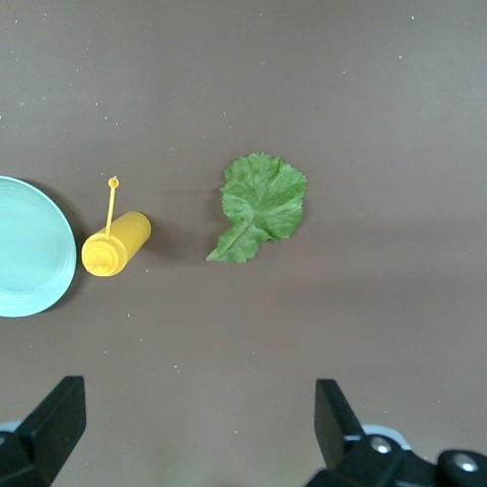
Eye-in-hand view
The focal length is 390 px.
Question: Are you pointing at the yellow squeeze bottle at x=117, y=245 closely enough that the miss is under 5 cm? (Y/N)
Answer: N

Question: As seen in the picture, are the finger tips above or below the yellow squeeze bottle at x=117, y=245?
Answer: The finger tips appear below the yellow squeeze bottle at x=117, y=245 in the picture.

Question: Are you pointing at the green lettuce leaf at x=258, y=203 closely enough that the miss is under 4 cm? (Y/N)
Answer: N

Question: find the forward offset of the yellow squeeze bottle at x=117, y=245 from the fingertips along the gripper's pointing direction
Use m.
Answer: Approximately 0.252 m.

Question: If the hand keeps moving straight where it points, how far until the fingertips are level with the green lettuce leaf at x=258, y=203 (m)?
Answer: 0.375 m or so.

